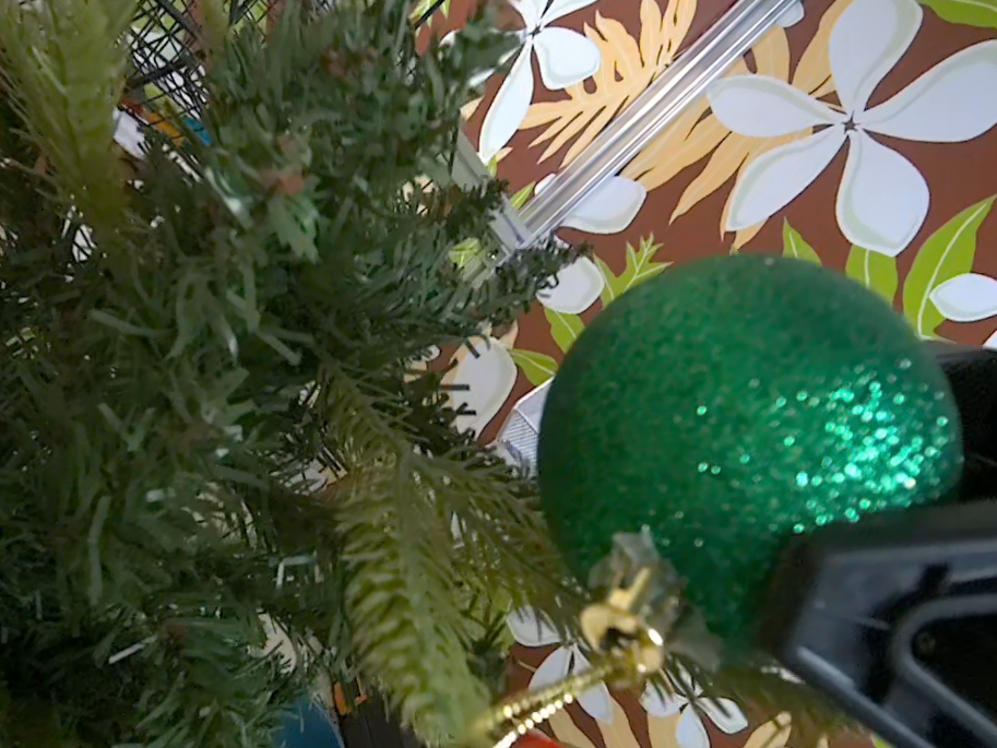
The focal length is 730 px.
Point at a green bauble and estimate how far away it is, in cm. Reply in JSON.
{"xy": [750, 410], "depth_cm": 9.0}
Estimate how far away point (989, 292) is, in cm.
66.0
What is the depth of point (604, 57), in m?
0.717
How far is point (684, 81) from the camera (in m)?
0.794
